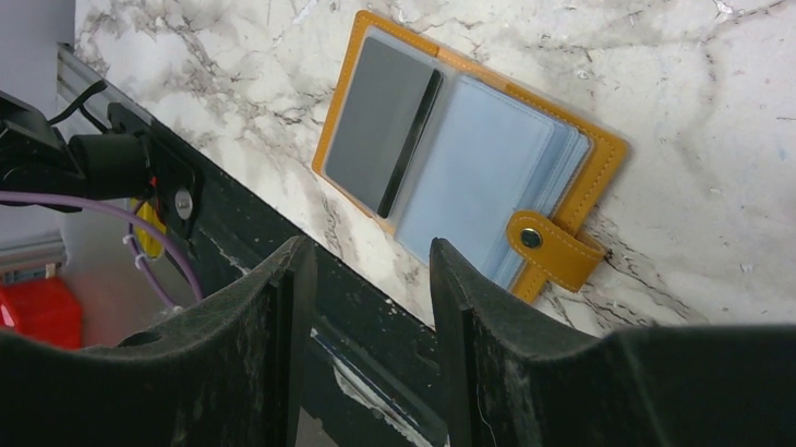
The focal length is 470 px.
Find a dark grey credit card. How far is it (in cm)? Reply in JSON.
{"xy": [396, 84], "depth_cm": 24.4}
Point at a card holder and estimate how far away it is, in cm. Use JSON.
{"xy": [460, 158], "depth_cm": 21.9}
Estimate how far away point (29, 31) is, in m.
0.593
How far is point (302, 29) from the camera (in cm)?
30.2
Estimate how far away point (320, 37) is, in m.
0.293
